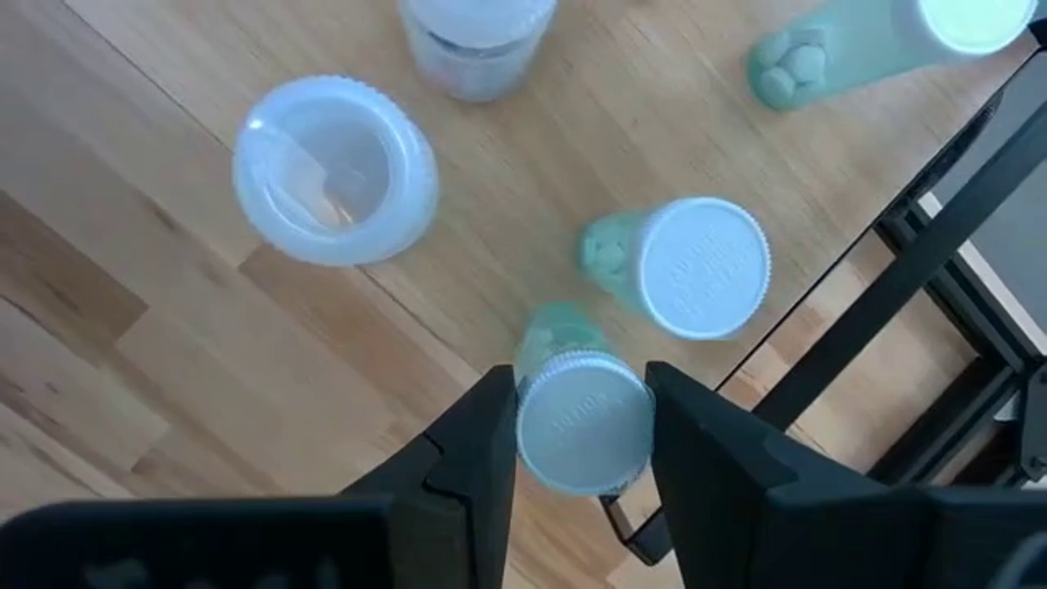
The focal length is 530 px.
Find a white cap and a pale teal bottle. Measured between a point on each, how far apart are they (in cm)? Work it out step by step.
White cap: pixel (586, 401), depth: about 9.5 cm
Pale teal bottle: pixel (856, 41), depth: about 11.9 cm
Difference in the image plane: about 9.9 cm
Depth difference = 11.9 - 9.5 = 2.4 cm
Total distance = sqrt(difference in the image plane^2 + depth difference^2) = sqrt(9.9^2 + 2.4^2) = 10.2 cm
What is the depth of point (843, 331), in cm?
13.3
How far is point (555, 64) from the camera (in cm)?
14.8
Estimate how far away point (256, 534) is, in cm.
3.5
